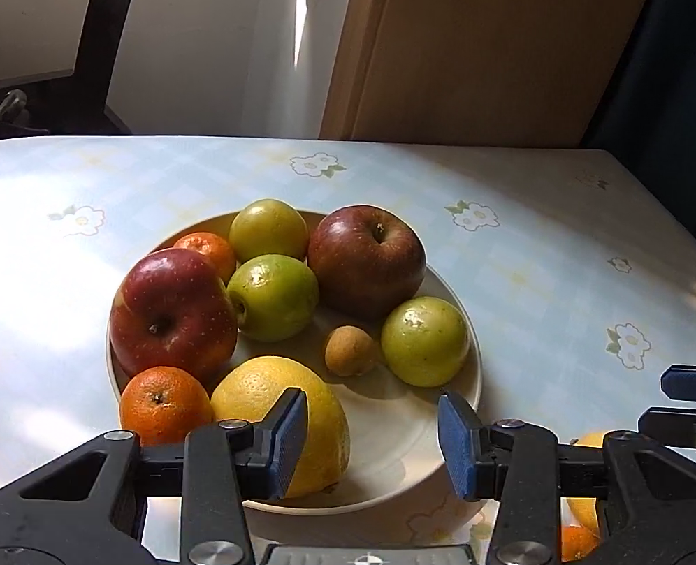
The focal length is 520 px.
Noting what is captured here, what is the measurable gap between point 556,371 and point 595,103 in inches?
15.53

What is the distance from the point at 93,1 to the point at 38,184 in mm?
395

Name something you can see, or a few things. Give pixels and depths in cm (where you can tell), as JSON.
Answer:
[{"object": "yellow citrus", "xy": [268, 395]}, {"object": "pale plate", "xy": [415, 455], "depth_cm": 24.2}, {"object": "small brown fruit", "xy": [352, 351], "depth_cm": 26.0}]

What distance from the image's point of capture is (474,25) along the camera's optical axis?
43.6 cm

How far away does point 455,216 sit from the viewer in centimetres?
40.8

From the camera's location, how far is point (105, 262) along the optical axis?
30.0 centimetres

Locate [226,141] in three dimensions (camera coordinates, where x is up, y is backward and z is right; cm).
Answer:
(12.0, -42.6, -10.4)

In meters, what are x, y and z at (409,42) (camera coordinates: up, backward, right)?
(0.218, -0.437, 0.054)

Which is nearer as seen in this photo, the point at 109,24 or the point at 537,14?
the point at 537,14

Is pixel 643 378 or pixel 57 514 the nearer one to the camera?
pixel 57 514

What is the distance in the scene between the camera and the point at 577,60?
0.494 m

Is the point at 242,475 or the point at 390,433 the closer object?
the point at 242,475

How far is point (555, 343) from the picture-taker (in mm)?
328

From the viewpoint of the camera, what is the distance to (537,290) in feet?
1.188

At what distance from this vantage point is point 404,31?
42.7 cm

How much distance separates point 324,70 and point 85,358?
43.0 cm

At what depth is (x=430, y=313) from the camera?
0.261m

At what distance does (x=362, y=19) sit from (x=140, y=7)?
0.640m
